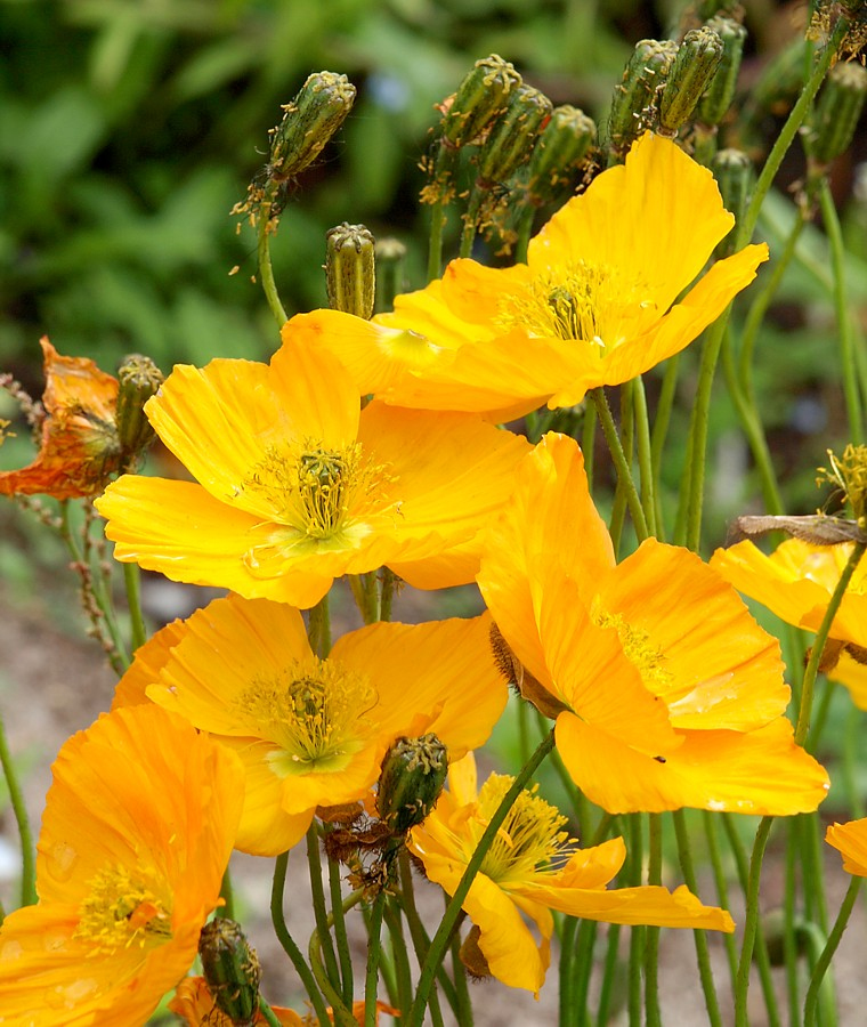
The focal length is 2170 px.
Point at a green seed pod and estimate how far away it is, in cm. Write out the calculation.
Pixel: (134, 404)
Edges: (129, 467), (139, 355)
Apparent size = sqrt((139 - 129)^2 + (467 - 355)^2) = 112 px
True size ≈ 1.8 cm
Depth = focal length * true size / apparent size = 2170 * 1.8 / 112 = 34.9 cm
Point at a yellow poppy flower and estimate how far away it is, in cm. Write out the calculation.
Pixel: (557, 298)
Edges: (358, 380), (731, 226)
Apparent size = sqrt((731 - 358)^2 + (380 - 226)^2) = 404 px
True size ≈ 6.2 cm
Depth = focal length * true size / apparent size = 2170 * 6.2 / 404 = 33.3 cm
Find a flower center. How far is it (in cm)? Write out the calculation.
Pixel: (578, 305)
Edges: (500, 306), (654, 305)
Apparent size = sqrt((654 - 500)^2 + (306 - 305)^2) = 154 px
True size ≈ 2.4 cm
Depth = focal length * true size / apparent size = 2170 * 2.4 / 154 = 33.8 cm
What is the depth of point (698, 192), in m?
0.329
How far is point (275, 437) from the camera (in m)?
0.339
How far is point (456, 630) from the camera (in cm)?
31.5
